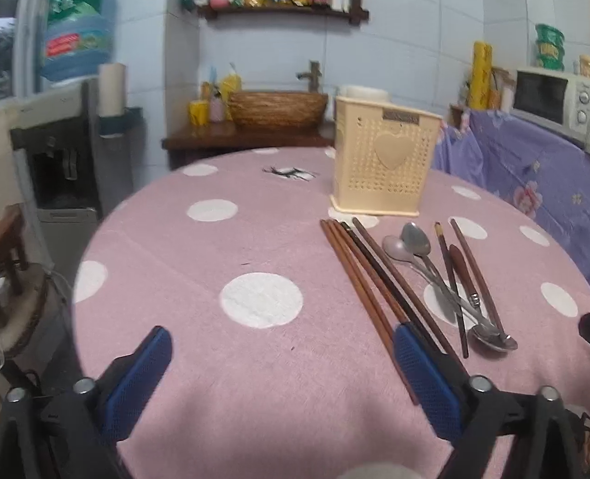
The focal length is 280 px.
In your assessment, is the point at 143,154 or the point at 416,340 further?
the point at 143,154

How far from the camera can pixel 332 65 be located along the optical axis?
1148 mm

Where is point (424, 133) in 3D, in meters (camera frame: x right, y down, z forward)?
(0.175, -0.142, 0.332)

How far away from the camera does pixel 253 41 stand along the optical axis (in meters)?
1.072

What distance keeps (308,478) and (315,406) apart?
4.8 cm

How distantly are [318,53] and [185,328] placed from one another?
1328 millimetres

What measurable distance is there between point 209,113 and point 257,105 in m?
0.364

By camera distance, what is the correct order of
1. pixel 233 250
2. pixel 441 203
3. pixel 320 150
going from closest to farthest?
1. pixel 233 250
2. pixel 441 203
3. pixel 320 150

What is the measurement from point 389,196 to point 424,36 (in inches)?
50.60

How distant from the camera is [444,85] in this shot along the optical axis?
1.177 metres

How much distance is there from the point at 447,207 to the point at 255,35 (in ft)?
3.830

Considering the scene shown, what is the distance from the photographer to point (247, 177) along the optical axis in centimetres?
50.1

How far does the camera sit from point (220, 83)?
44.02 inches

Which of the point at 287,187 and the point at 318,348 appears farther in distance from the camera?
the point at 287,187

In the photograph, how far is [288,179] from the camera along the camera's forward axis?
0.501 meters

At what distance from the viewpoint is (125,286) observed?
0.233 m

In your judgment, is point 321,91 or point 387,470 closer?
point 387,470

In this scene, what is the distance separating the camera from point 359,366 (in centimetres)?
18.1

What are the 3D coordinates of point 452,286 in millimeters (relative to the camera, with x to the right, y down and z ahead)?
(164, 48, 259)

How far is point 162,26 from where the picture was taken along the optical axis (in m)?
0.695

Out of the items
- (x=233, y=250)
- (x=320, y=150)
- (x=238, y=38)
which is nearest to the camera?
(x=233, y=250)

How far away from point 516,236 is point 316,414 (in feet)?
1.486

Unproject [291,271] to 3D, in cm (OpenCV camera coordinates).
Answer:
(-0.3, 3.1, 27.3)
